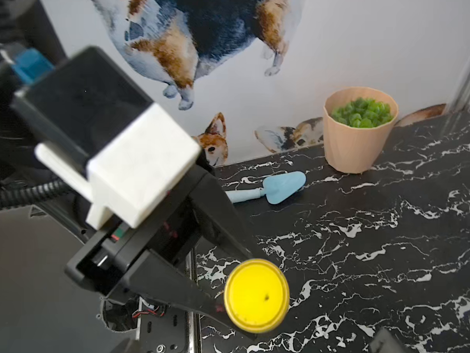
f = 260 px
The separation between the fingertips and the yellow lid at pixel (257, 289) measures 4 centimetres.
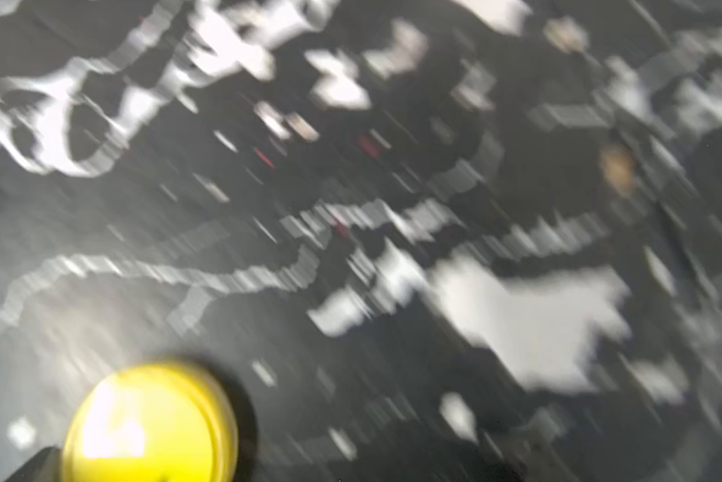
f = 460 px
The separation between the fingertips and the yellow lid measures 4 centimetres.
